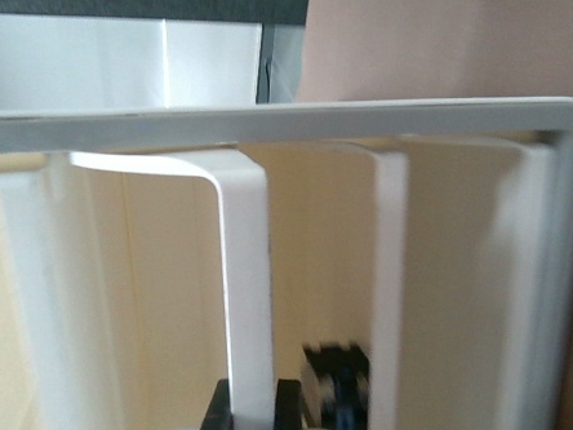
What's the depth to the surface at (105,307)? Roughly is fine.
21 centimetres.

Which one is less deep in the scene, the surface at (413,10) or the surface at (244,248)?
The surface at (244,248).

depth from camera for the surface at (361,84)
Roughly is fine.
46 centimetres.

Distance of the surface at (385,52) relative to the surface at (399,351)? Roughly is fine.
27 centimetres.

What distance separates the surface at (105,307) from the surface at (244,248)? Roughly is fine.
11 centimetres.

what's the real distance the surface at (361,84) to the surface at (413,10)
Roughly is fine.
10 centimetres.

